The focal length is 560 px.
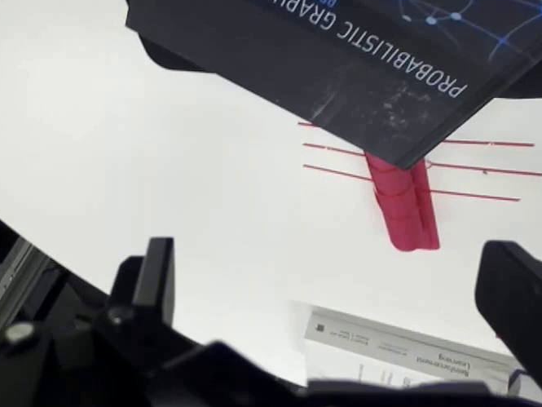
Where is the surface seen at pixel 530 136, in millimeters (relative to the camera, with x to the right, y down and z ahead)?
(175, -46, 397)

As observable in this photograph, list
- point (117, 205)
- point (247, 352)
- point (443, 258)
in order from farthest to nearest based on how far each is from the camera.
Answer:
point (247, 352) > point (117, 205) > point (443, 258)

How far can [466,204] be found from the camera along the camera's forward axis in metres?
0.47

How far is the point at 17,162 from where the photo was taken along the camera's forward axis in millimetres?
665

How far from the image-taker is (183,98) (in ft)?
1.55

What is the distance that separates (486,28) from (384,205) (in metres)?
0.21

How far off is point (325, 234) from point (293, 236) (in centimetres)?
3.9

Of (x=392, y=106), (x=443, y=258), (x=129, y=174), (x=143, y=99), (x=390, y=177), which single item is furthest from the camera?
(x=129, y=174)

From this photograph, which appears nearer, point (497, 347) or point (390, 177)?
point (390, 177)

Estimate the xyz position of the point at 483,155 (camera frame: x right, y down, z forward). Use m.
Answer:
(0.154, -0.035, 0.424)

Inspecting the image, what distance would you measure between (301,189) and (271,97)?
0.18m

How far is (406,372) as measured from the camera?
0.71m

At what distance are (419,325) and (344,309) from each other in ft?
0.29

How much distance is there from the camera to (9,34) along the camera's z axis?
0.47 m

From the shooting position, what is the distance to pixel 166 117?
50.1 centimetres

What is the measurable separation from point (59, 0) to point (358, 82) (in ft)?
0.83

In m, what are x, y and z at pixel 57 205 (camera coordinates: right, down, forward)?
(-0.289, 0.003, 0.731)

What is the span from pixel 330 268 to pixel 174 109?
10.32 inches

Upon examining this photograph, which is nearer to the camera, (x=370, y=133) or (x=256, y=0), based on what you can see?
(x=256, y=0)

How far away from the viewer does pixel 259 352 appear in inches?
37.91

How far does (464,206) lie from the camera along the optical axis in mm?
477

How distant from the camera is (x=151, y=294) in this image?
123mm

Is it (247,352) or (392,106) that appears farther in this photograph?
(247,352)
